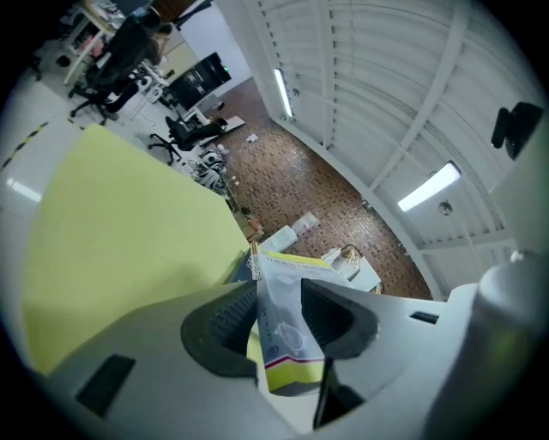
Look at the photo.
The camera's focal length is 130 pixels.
Question: Depth estimate for the spot at x=389, y=226, please. I need it in metres. Leave out the unit.
Answer: 2.23

Question: How far off is the spot at x=237, y=210 from the spot at x=193, y=176? I need it in metres. Leave out the unit.
Answer: 1.13

Question: how far the spot at x=170, y=120 from the spot at x=389, y=226
I need it in metres. Leave out the unit.
Answer: 4.25

Question: The spot at x=304, y=174 or the spot at x=242, y=220: which one is farther away from the camera?
Answer: spot at x=304, y=174

Question: How far is the spot at x=242, y=220 to the spot at x=280, y=193? I need it in metres. Leave out the unit.
Answer: 1.12

Question: Pick the nearer of the spot at x=193, y=176 and the spot at x=237, y=210.
Answer: spot at x=193, y=176

Question: How far away from the viewer does the spot at x=280, y=193 sit? I need it in metres. Leave out the unit.
Answer: 2.97

Question: For this image, determine the depth of the spot at x=170, y=120. I need it in metres. Leave out the unit.
Answer: 1.27

